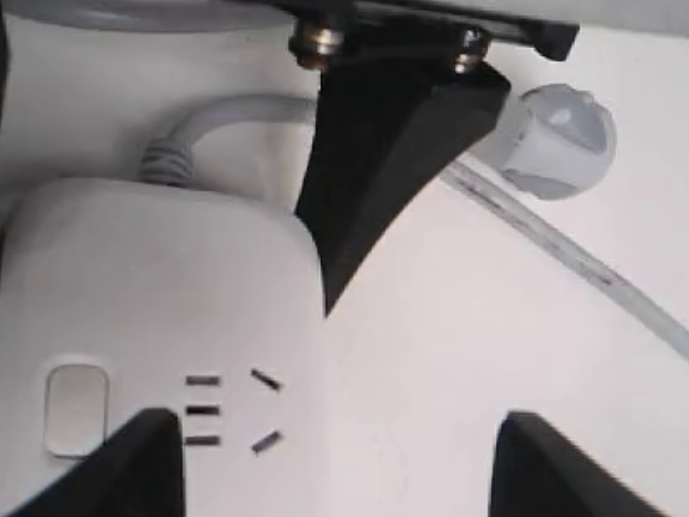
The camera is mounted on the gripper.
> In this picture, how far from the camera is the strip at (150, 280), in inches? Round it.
Around 7 inches.
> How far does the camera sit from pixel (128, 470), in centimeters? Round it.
The depth is 9 centimeters.
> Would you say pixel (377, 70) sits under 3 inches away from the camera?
No
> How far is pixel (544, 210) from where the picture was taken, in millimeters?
Looks like 279 millimeters.
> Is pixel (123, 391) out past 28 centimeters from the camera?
No
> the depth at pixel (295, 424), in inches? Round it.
7 inches or so.
